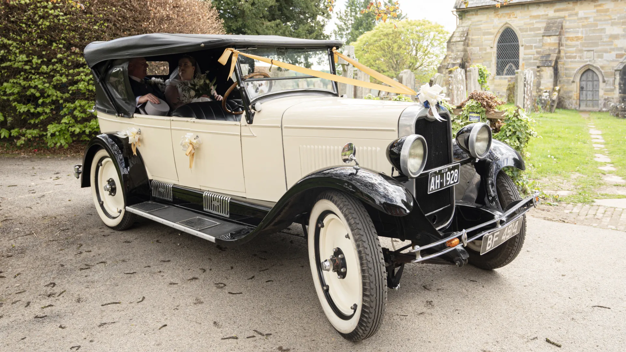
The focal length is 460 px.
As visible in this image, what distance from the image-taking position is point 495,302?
10.7 ft

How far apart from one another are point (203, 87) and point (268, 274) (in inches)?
79.6

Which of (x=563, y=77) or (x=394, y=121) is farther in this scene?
(x=563, y=77)

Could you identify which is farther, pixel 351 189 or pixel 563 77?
pixel 563 77

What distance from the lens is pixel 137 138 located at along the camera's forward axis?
4664 mm

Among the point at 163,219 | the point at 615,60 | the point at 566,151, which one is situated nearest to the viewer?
the point at 163,219

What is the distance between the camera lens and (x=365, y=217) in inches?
107

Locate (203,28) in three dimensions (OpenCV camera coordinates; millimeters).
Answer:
(-2365, -3196, 10062)

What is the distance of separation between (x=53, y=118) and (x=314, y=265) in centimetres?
820

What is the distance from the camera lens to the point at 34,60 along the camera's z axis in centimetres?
853

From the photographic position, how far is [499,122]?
603cm

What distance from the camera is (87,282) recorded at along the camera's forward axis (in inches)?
146

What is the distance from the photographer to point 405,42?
23.3 m

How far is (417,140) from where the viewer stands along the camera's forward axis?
9.29ft

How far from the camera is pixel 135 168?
4.65 meters

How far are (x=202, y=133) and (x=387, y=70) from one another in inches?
865

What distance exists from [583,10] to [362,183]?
19179mm

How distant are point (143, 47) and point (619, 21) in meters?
18.7

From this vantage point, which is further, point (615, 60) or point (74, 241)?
point (615, 60)

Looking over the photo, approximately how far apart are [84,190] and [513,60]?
18.5 m

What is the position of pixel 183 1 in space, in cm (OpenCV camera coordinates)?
(-271, -364, 967)

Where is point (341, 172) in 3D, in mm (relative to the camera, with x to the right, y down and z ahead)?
(172, -20, 2805)

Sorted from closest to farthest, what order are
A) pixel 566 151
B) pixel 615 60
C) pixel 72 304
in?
pixel 72 304
pixel 566 151
pixel 615 60
